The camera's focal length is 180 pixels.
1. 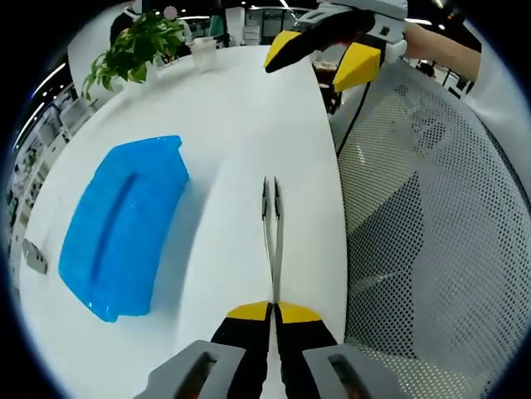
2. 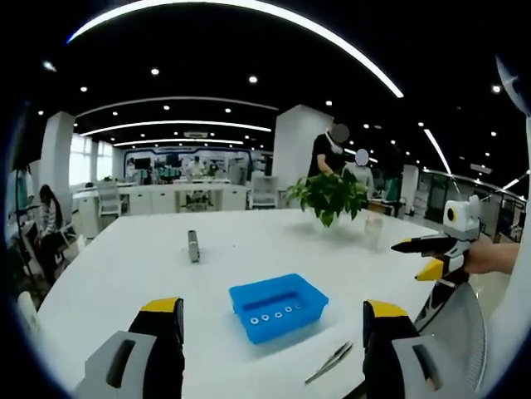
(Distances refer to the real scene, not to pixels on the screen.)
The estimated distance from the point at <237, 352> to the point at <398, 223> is one hundred fifty-five centimetres.
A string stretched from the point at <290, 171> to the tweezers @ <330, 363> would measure three hundred nineteen centimetres.
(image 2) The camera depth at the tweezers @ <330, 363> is twenty centimetres.
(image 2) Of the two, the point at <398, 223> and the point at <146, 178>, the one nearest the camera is the point at <398, 223>.
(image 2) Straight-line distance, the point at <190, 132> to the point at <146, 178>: two hundred one centimetres.
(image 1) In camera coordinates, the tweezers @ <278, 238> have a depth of fifteen centimetres.
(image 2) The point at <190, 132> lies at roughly four hundred sixty-nine centimetres from the camera.
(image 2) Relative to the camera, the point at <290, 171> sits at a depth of three hundred nineteen centimetres.
